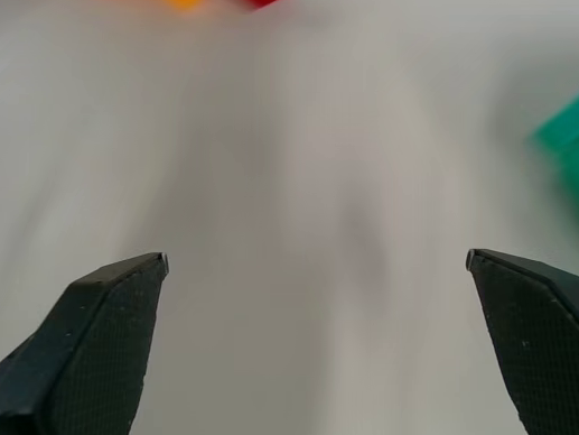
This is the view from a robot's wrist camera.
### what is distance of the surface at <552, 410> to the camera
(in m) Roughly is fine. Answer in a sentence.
The range from the camera to the surface at <552, 410> is 0.07 m.

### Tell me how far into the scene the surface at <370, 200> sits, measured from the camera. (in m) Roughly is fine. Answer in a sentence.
The range from the camera to the surface at <370, 200> is 0.20 m.

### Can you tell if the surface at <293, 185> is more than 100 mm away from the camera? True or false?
true

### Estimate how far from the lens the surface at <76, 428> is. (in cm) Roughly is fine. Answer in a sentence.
From the viewpoint of this photo, the surface at <76, 428> is 6 cm away.

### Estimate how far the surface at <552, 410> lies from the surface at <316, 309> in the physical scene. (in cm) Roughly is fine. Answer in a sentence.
The vector from the surface at <316, 309> to the surface at <552, 410> has a length of 10 cm.

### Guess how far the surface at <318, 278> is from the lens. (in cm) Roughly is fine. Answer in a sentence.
The distance from the camera to the surface at <318, 278> is 17 cm.

